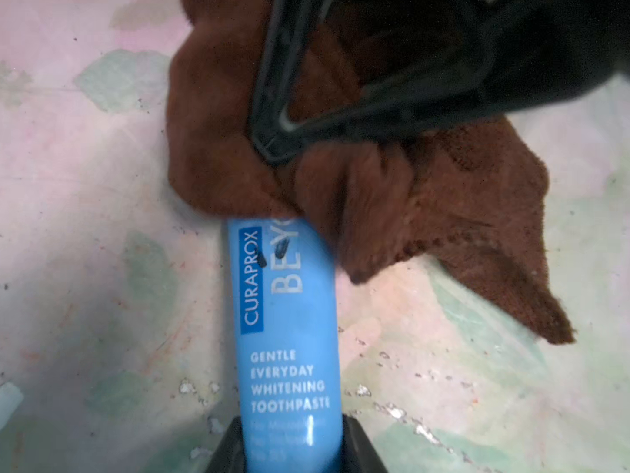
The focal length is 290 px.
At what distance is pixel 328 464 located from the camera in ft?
0.246

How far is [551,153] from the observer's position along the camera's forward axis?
13.0cm

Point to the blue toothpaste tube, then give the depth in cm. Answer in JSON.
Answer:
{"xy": [286, 337], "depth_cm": 7.8}

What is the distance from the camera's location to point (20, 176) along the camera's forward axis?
0.109 metres

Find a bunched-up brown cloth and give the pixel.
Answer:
(427,202)

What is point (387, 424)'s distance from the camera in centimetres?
9.8

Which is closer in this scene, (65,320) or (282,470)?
(282,470)

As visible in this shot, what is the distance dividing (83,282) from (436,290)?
0.130 meters

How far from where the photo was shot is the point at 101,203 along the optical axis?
4.27 inches

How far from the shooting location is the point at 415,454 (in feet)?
0.317

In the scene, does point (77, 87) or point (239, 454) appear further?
point (77, 87)

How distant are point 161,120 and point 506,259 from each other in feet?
0.457

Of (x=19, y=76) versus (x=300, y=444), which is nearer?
(x=300, y=444)

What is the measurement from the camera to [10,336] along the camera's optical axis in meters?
0.094

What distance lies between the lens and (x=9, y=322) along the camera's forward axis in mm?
96

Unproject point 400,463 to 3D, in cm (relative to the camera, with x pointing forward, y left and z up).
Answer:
(9.5, -2.8, -7.0)

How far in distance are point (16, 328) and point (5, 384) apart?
1.8 centimetres

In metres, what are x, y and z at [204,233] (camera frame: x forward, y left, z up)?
(0.108, 0.042, 0.001)

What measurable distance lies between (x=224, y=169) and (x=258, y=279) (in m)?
0.033
